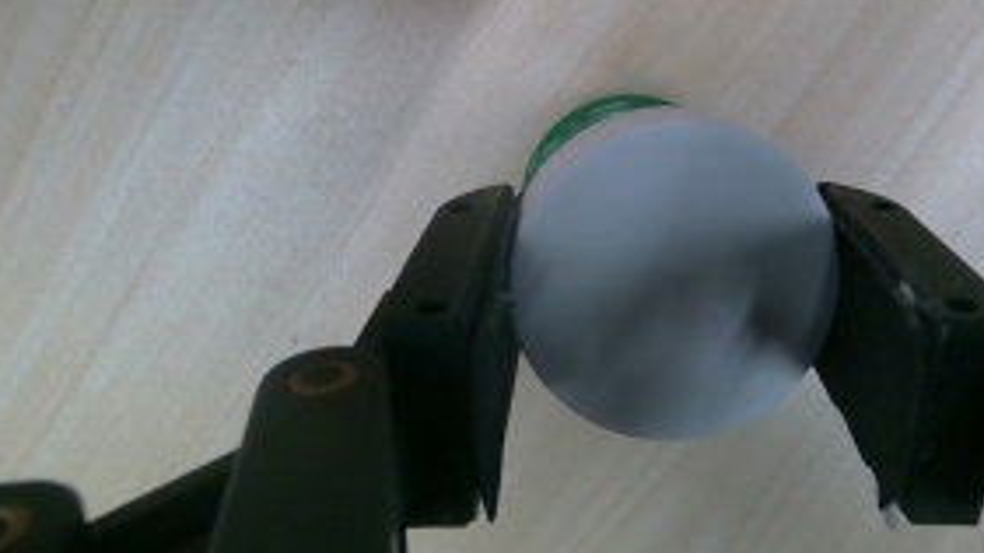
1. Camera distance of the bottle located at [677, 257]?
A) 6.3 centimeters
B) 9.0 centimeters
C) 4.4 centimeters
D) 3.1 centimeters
B)
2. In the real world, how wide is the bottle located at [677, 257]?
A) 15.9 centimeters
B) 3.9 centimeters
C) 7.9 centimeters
B)
